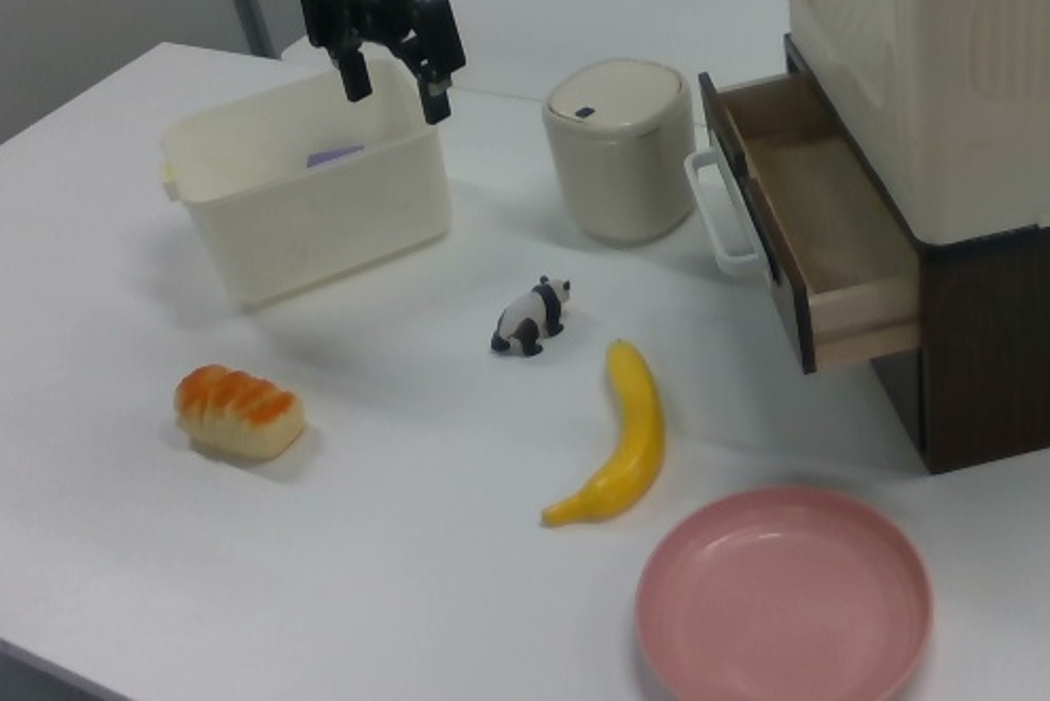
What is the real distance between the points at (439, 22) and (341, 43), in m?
0.104
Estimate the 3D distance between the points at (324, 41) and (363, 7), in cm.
7.5
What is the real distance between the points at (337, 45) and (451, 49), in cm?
11.3
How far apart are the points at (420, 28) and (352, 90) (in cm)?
12.9
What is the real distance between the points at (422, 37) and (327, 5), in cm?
11.6
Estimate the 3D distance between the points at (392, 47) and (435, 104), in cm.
5.4
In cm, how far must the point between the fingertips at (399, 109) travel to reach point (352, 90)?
4.6
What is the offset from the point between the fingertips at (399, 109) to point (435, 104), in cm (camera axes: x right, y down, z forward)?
3.6, 0.0, -4.3
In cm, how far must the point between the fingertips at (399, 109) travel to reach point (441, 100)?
6.0
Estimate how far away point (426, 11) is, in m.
0.931
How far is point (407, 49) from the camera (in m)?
0.960
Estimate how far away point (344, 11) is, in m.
0.972
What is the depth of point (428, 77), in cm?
96.4
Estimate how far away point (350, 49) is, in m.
1.027
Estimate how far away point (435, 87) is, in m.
0.971
